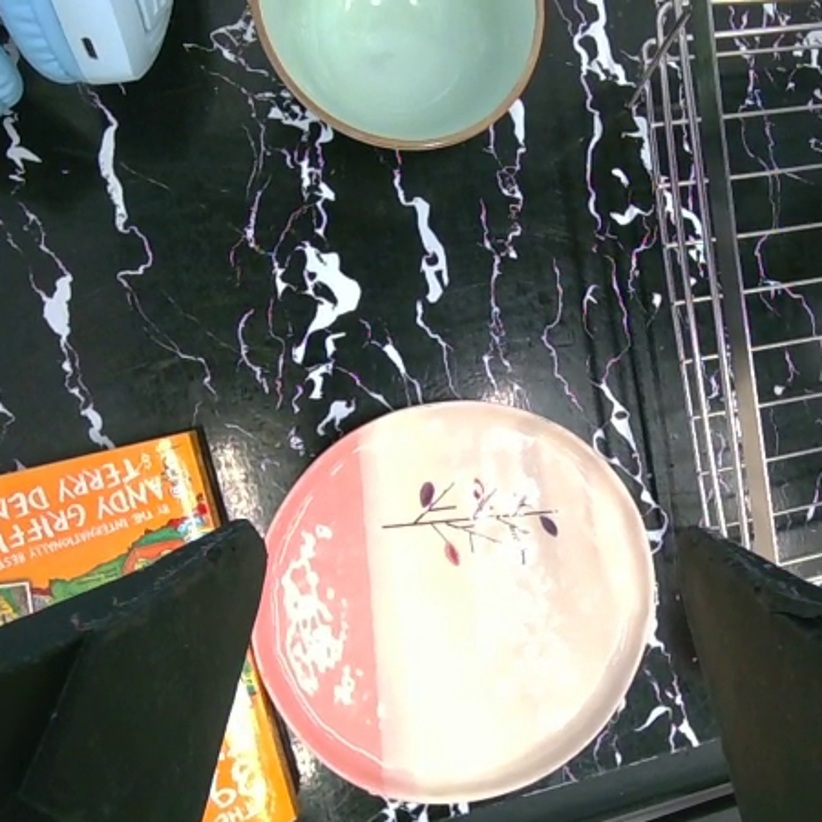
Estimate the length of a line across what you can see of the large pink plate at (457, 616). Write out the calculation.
Actual size ≈ 21.0 cm
Edges: (429, 803), (484, 403)
Apparent size = sqrt((484 - 429)^2 + (803 - 403)^2) = 404 px
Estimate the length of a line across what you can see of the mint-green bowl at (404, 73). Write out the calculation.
Actual size ≈ 10.4 cm
Edges: (280, 74), (530, 74)
Apparent size = 530 - 280 = 250 px
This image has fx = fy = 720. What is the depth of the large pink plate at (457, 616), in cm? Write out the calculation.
Distance from the camera = focal length * actual size / apparent size = 720 * 21.0 / 404 = 37.4 cm
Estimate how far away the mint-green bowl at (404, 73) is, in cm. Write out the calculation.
Distance from the camera = focal length * actual size / apparent size = 720 * 10.4 / 250 = 30.0 cm
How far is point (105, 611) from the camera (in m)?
0.09
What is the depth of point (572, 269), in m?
0.38
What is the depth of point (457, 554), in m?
0.37
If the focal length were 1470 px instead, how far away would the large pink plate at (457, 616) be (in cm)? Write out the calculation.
Distance from the camera = focal length * actual size / apparent size = 1470 * 21.0 / 404 = 76.4 cm
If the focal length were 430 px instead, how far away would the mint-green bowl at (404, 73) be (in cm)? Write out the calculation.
Distance from the camera = focal length * actual size / apparent size = 430 * 10.4 / 250 = 17.9 cm
